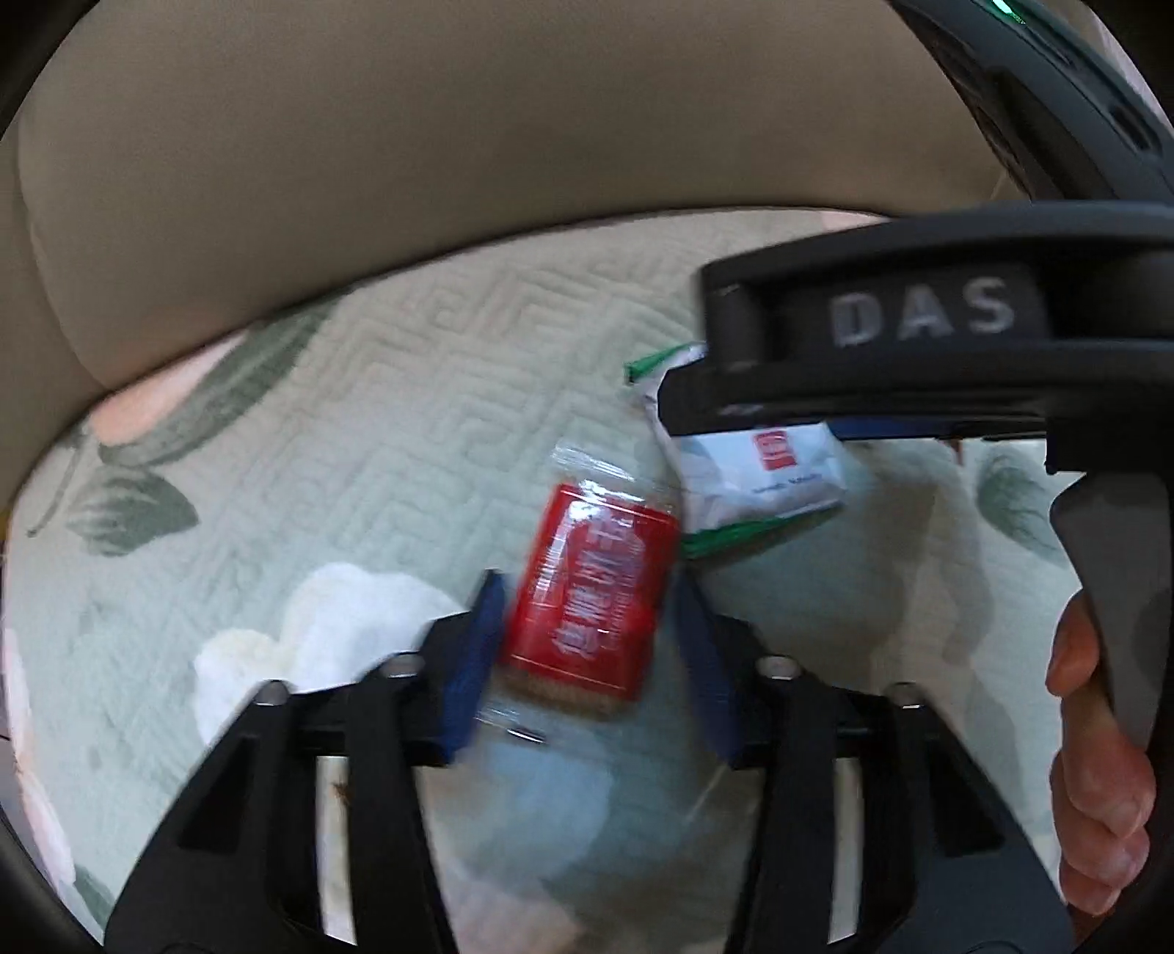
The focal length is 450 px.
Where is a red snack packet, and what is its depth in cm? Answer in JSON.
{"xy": [580, 630], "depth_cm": 10.6}
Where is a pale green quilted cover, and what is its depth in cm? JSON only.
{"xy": [315, 488], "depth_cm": 13.3}
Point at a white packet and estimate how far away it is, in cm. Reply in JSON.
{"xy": [743, 481], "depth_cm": 12.4}
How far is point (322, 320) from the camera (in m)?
0.16
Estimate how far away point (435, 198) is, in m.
0.15
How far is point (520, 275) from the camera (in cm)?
17.3
